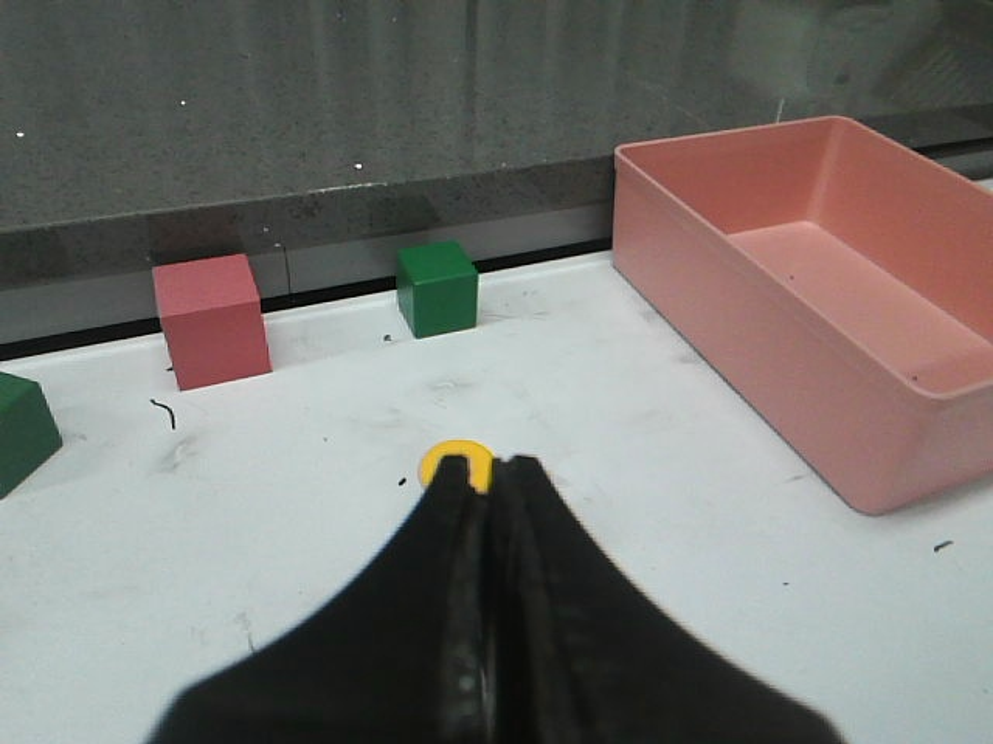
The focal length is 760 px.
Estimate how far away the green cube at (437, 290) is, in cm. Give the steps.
Actual span ≈ 6.5 cm
Opposite edges: (430, 245), (445, 333)
Span in pixels = √((445 - 430)² + (333 - 245)²) = 89 px
Depth = focal length × actual span / span in pixels = 760 × 6.5 / 89 = 55.5 cm
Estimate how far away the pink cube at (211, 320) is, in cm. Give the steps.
Actual span ≈ 8.1 cm
Opposite edges: (200, 261), (223, 380)
Span in pixels = √((223 - 200)² + (380 - 261)²) = 121 px
Depth = focal length × actual span / span in pixels = 760 × 8.1 / 121 = 50.9 cm
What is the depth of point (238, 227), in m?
0.53
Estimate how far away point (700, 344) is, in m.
0.55
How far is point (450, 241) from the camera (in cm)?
60.0
